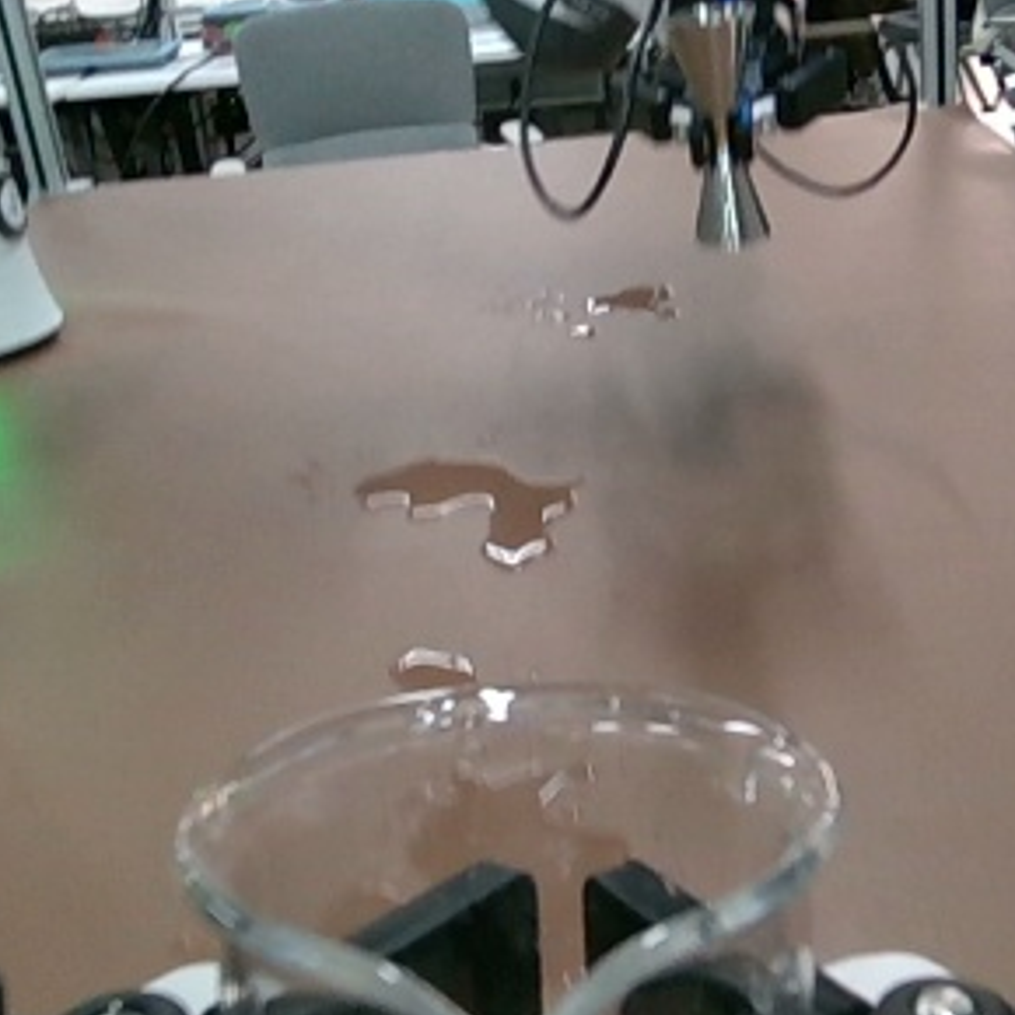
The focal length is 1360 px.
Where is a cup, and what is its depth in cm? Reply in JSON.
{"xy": [519, 974], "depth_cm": 13.2}
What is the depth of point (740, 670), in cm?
62.4
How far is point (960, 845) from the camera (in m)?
0.51
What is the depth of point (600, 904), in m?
0.13
